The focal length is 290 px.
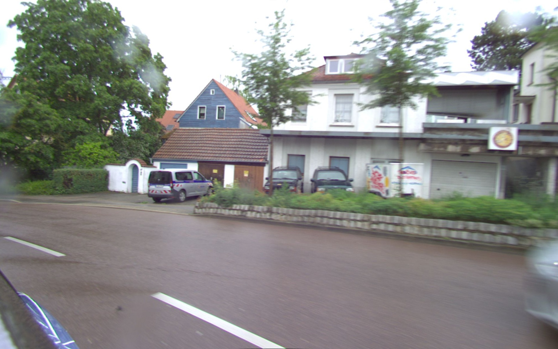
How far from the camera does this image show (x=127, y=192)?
20370mm

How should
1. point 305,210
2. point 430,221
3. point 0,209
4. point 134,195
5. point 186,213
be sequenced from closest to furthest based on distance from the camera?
point 430,221 → point 305,210 → point 186,213 → point 0,209 → point 134,195

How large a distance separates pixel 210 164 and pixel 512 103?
56.2 ft

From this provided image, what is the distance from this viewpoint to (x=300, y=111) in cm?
989

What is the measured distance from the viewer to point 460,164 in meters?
15.2

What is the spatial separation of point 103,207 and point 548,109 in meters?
25.4

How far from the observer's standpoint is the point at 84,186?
753 inches

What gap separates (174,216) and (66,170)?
43.5 ft

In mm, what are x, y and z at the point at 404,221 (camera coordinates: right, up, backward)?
(2798, -999, -6276)

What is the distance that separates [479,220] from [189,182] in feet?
44.2

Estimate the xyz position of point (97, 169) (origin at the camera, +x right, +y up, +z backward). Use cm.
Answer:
(-1228, 26, -2011)

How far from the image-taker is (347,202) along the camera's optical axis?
24.0ft

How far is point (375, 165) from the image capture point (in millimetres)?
14608

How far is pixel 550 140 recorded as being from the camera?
13.0 meters

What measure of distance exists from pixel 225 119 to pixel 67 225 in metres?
25.8

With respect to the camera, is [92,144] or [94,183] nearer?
[94,183]

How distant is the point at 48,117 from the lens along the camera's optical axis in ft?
63.7

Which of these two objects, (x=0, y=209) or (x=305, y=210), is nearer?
(x=305, y=210)

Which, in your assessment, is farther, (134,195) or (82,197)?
(134,195)

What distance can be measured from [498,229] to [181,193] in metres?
13.7

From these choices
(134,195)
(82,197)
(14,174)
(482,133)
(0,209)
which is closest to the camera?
(0,209)

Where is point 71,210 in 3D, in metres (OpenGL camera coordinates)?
(-7.87, -1.40, -11.21)

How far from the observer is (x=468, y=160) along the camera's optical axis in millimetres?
15037
